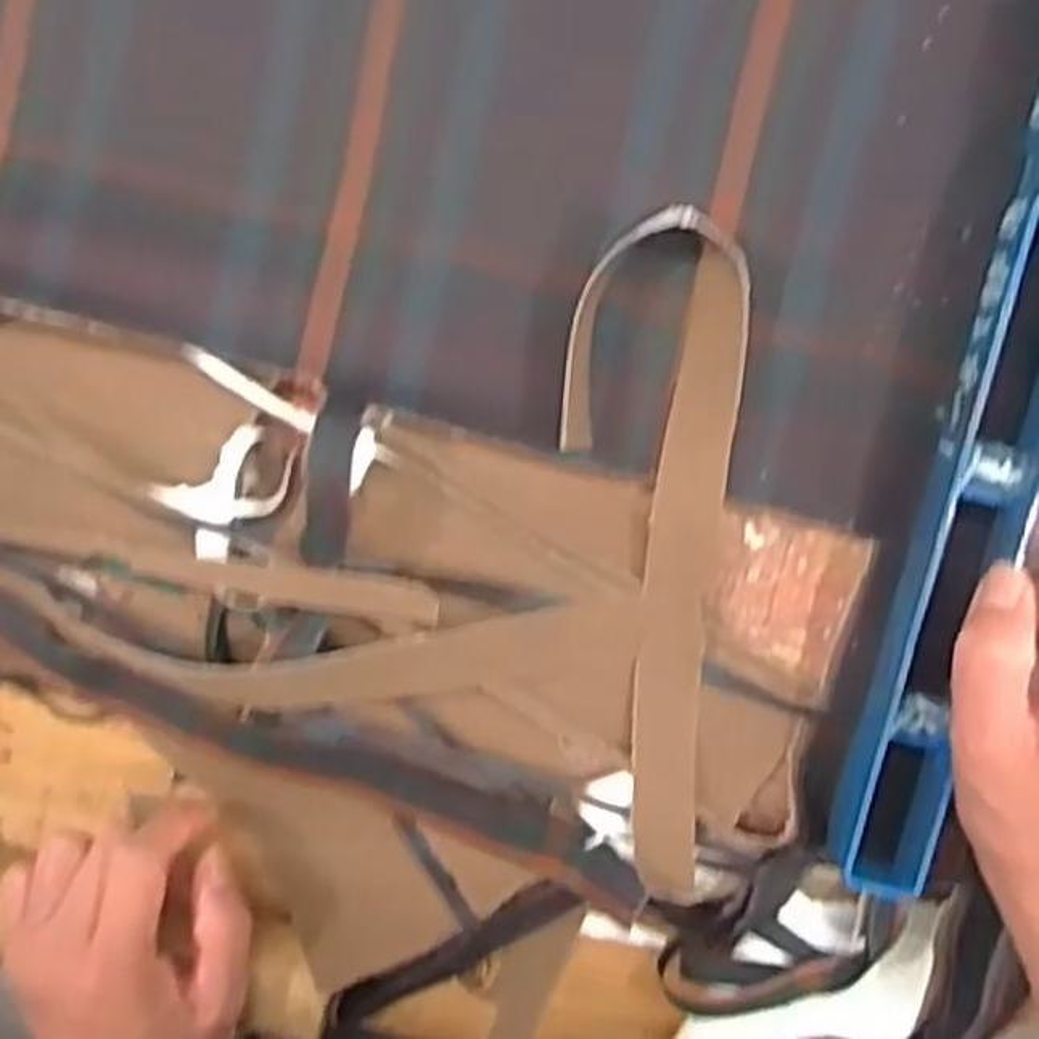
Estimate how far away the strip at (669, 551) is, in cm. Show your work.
Edge pixels: (712, 219), (647, 882)
True size ≈ 25.0 cm
Size in pixels = sqrt((712 - 647)^2 + (882 - 219)^2) = 666 px
Focal length ≈ 1090 px
Distance from the camera = focal length * true size / size in pixels = 1090 * 25.0 / 666 = 40.9 cm
